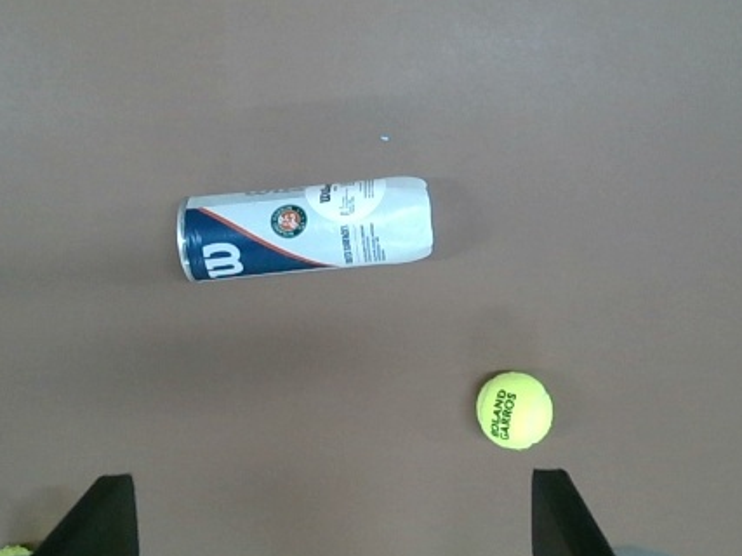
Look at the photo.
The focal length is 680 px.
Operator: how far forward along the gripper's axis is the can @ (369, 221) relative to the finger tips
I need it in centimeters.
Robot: 39.8 cm or so.
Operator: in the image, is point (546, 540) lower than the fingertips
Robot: Yes.
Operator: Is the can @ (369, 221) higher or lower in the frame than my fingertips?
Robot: In the frame, the can @ (369, 221) appears higher than the fingertips.
